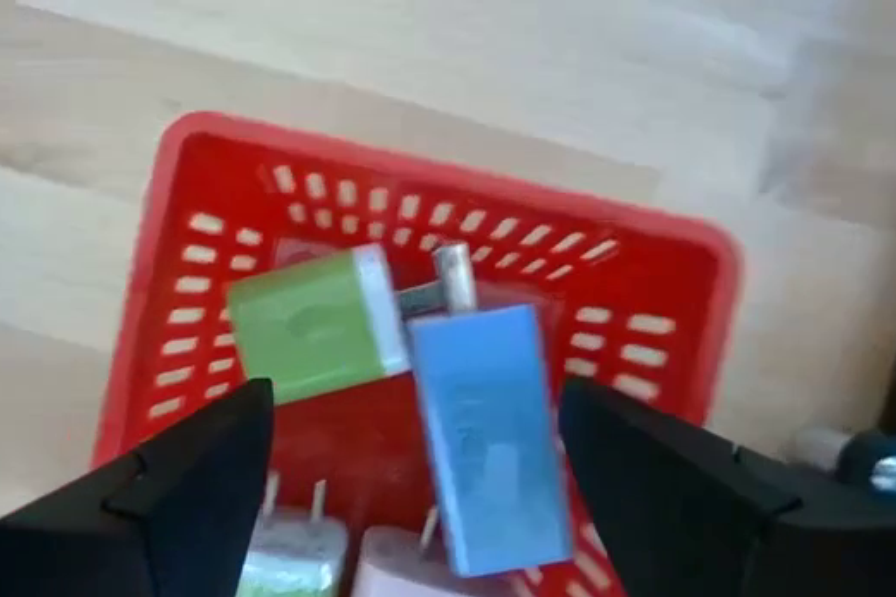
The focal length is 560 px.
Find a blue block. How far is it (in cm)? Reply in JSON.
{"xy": [478, 355], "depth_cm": 11.3}
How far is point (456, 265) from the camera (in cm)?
12.9
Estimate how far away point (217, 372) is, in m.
0.14
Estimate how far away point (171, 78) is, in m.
0.16
